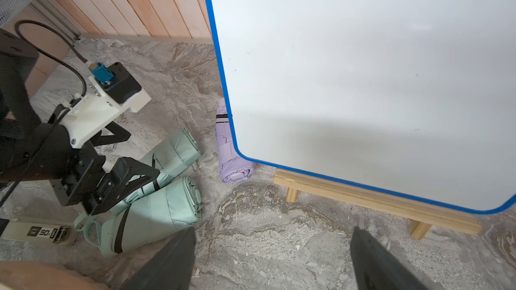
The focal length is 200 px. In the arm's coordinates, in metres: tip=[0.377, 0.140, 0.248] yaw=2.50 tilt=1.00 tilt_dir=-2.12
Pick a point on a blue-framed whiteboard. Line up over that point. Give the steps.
Blue-framed whiteboard: at (396, 60)
Spot straight below the gripper: (297, 248)
Offset right in the image ~ 0.094 m
Offset up in the image ~ 0.120 m
Image right, in the arm's axes = (cos(yaw), sin(yaw)) = (cos(2.50), sin(2.50)) = (-0.801, 0.598)
Image up, in the arm's axes = (-sin(yaw), cos(yaw)) = (-0.598, -0.801)
Move = offset right * image right + offset up * image up = 0.094 * (-0.801, 0.598) + 0.120 * (-0.598, -0.801) = (-0.147, -0.040) m
Goal = tip + move = (0.377, 0.140) + (-0.147, -0.040) = (0.230, 0.100) m
Distance to move = sqrt((-0.147)**2 + (-0.040)**2) = 0.152 m
Lined up already (within 0.02 m)? 0.152 >= 0.02, so no
